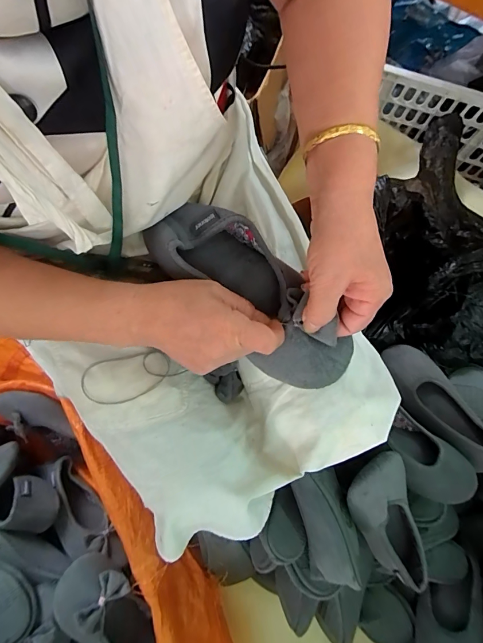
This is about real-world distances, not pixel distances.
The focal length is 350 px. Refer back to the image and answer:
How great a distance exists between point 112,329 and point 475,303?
2.109 ft

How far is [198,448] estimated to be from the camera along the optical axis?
33.2 centimetres

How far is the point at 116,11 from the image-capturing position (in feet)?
0.53

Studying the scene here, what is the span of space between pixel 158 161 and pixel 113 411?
0.23 metres

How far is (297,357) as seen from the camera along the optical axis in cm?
31.2

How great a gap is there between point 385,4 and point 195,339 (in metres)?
0.29

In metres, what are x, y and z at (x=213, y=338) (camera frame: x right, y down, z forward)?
(-0.023, 0.014, 0.280)

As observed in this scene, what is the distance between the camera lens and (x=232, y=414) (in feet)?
1.26

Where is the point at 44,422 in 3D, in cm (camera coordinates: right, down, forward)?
(-35.4, 18.2, 62.5)

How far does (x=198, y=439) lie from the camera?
1.100 ft

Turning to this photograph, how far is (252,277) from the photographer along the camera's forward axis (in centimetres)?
35.0

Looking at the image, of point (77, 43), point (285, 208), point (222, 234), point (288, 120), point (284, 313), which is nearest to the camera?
point (77, 43)

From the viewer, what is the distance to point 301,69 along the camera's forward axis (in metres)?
0.28

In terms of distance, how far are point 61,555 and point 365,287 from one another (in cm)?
67.5

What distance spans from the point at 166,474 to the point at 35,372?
496 millimetres

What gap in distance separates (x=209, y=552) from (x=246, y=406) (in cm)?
38.1

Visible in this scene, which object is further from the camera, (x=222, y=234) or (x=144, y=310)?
(x=222, y=234)

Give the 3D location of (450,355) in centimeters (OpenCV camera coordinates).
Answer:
(37.5, 6.1, 62.4)

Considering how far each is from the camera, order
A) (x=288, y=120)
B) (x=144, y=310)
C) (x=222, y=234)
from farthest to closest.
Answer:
(x=288, y=120)
(x=222, y=234)
(x=144, y=310)

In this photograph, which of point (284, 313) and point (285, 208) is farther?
point (285, 208)

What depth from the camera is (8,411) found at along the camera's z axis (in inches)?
24.41

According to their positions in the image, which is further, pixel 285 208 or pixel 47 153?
pixel 285 208

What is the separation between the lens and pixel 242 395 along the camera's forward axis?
16.45 inches
